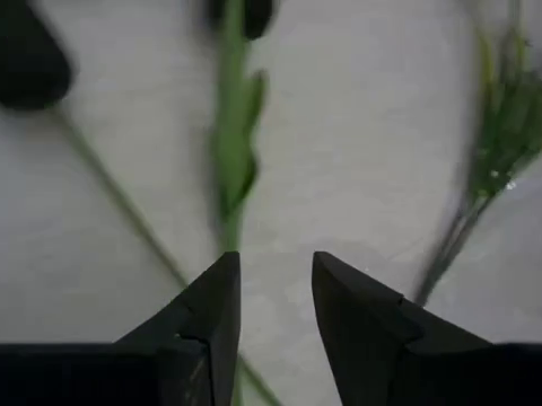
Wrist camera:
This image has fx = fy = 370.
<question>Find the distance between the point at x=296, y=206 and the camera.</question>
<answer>19.9 cm or so.</answer>
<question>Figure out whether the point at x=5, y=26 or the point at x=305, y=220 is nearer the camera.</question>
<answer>I'd say the point at x=5, y=26.</answer>
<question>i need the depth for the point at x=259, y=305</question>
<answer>Roughly 18.0 cm from the viewpoint.</answer>
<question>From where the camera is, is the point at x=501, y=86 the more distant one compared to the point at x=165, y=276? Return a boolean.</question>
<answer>true</answer>
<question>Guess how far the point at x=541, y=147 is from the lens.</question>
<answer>The camera is 29.7 cm from the point at x=541, y=147.</answer>
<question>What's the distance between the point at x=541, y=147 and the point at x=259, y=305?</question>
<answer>Just about 26.3 cm.</answer>
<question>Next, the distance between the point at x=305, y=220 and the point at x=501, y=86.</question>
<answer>Close to 21.0 cm.</answer>
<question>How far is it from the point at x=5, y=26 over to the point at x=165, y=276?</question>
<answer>Roughly 11.3 cm in a straight line.</answer>
